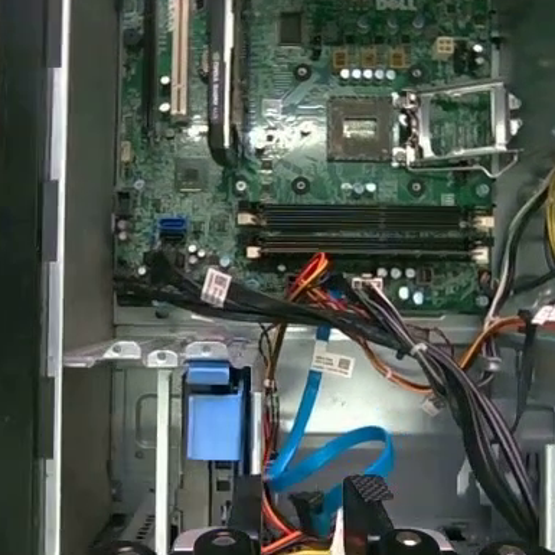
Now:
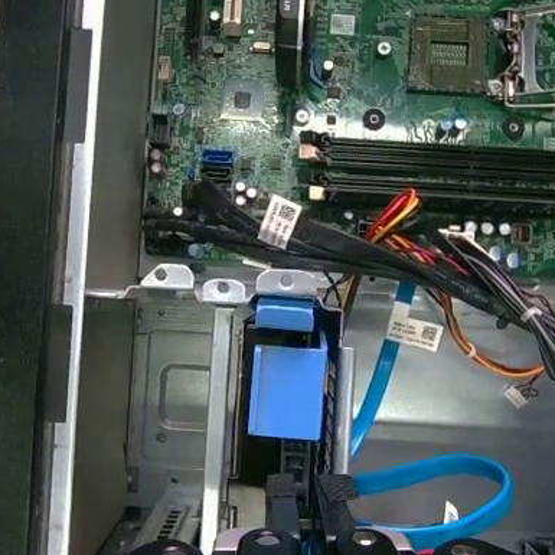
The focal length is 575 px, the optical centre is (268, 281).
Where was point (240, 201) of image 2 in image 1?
[192, 260]
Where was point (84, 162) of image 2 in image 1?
[57, 274]
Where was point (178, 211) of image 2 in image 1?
[142, 270]
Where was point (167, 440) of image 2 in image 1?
[144, 456]
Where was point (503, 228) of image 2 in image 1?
[409, 272]
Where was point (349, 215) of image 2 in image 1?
[282, 267]
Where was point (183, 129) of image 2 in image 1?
[144, 200]
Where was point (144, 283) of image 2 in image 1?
[106, 355]
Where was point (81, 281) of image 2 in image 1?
[59, 359]
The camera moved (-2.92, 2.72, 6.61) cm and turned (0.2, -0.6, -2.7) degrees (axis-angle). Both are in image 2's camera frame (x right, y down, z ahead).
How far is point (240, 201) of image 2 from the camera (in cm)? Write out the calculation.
In image 1: (192, 260)
Lens distortion: small
With the camera's turn undone = (192, 260) rotated by (-0.2, 0.6, 2.7) degrees = (199, 259)
Shift in y = 259 - 201 = 58 px
Pixels from centre = 259 - 281 = -22 px
Depth = (focal length * move down - pixels from centre * move ahead) / shift = (575 * 2.72 - (-22) * 6.61) / 58 = (1564 - (-145.42)) / 58 = 1709.42 / 58 = 29.5 cm
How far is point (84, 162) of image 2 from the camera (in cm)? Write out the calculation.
In image 1: (57, 274)
Lens distortion: small
With the camera's turn undone = (57, 274) rotated by (-0.2, 0.6, 2.7) degrees = (64, 266)
Shift in y = 266 - 162 = 104 px
Pixels from centre = 266 - 281 = -15 px
Depth = (focal length * move down - pixels from centre * move ahead) / shift = (575 * 2.72 - (-15) * 6.61) / 104 = (1564 - (-99.15)) / 104 = 1663.15 / 104 = 16.0 cm
